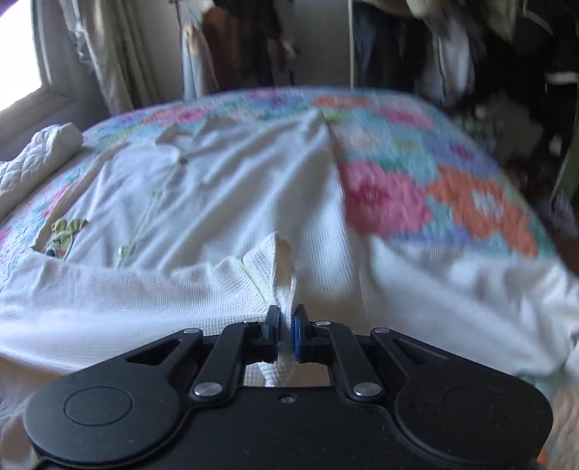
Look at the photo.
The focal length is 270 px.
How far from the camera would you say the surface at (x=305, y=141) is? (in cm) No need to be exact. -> 43
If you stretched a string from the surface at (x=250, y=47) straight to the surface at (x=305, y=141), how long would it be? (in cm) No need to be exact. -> 84
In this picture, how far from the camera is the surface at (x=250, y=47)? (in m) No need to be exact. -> 0.90
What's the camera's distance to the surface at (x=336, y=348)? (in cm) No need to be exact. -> 8
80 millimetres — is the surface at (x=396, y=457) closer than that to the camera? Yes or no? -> Yes
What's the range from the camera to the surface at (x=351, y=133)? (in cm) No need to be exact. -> 46
